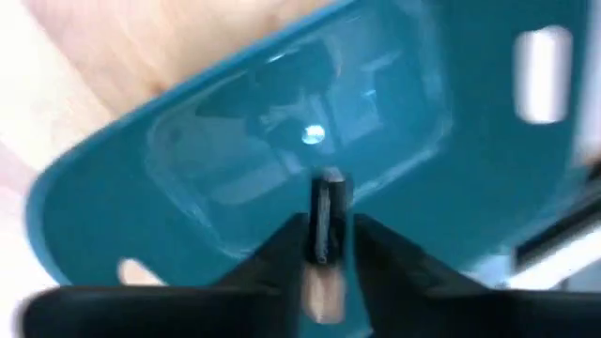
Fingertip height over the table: 8.5 centimetres.
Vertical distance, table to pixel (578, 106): 7.5 centimetres.
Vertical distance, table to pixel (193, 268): 3.2 centimetres.
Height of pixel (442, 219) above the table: 4.4 centimetres.
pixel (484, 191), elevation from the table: 4.5 centimetres.
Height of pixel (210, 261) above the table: 2.3 centimetres.
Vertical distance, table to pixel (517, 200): 6.1 centimetres.
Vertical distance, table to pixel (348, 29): 0.0 centimetres.
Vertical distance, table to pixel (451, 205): 4.1 centimetres.
